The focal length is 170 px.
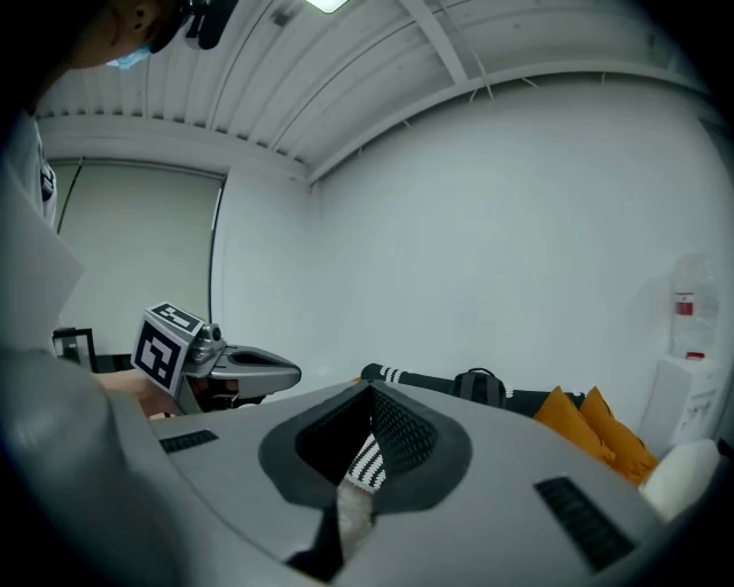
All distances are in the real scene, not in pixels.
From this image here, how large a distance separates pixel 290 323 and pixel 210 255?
38.54 inches

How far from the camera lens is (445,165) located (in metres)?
0.976

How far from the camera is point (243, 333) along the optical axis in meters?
1.308

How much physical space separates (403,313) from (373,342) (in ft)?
1.112

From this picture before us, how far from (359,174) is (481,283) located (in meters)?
1.437

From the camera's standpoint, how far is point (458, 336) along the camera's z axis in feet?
3.068

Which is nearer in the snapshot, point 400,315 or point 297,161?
point 400,315

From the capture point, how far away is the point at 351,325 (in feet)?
4.733

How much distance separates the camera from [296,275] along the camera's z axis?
171.2 cm

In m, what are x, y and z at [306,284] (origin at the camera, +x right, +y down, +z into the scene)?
(-0.659, -0.092, 1.780)

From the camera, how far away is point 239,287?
131.8 cm

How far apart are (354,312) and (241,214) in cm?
142.6

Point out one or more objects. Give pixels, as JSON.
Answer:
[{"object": "backpack", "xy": [478, 388]}]

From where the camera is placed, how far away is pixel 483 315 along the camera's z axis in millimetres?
855

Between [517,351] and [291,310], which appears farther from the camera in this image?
[291,310]

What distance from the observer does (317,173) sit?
172.4cm

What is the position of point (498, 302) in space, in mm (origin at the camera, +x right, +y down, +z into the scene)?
(698, 46, 807)

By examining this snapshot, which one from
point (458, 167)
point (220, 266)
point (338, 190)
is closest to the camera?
point (458, 167)
